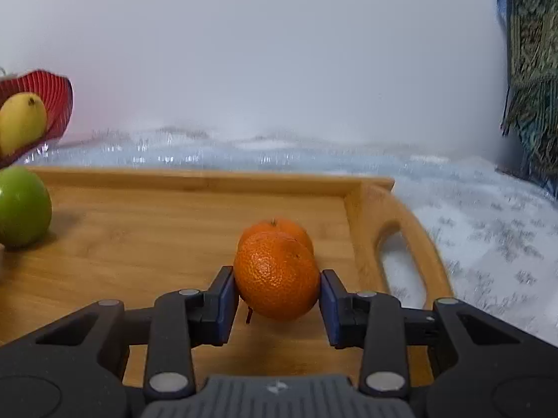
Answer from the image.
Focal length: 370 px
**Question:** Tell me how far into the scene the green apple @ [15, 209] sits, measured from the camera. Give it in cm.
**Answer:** Roughly 20.4 cm

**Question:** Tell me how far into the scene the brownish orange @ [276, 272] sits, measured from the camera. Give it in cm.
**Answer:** Roughly 13.0 cm

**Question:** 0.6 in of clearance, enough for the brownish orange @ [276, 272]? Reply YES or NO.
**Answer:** NO

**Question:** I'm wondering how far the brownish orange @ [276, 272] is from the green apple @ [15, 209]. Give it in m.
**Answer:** Roughly 0.192 m

